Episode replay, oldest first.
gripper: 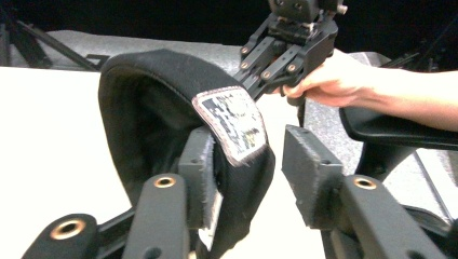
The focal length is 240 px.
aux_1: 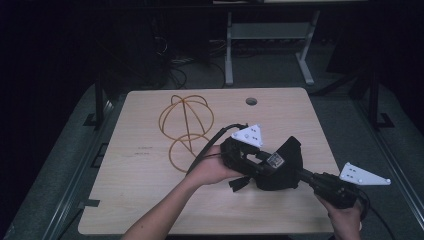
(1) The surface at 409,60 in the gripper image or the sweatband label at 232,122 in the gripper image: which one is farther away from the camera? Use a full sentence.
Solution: Of the two, the surface at 409,60 in the gripper image and the sweatband label at 232,122 in the gripper image, the farther is the surface at 409,60 in the gripper image.
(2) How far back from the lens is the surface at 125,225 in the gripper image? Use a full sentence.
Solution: The range from the camera to the surface at 125,225 in the gripper image is 0.064 m.
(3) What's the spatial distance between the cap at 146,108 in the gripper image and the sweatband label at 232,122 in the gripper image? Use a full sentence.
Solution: The actual distance between the cap at 146,108 in the gripper image and the sweatband label at 232,122 in the gripper image is close to 0.094 m.
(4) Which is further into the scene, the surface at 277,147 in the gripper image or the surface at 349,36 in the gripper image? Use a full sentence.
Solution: Between the surface at 349,36 in the gripper image and the surface at 277,147 in the gripper image, the one that lies farther from the camera is the surface at 349,36 in the gripper image.
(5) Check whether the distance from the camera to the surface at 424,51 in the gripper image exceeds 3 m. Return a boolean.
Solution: False
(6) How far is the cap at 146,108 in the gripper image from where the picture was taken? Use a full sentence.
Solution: The image puts the cap at 146,108 in the gripper image at a depth of 0.180 m.
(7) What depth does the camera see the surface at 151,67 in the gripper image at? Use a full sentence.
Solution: The surface at 151,67 in the gripper image is at a depth of 0.103 m.
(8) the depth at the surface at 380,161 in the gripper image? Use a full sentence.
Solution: The range from the camera to the surface at 380,161 in the gripper image is 0.442 m.
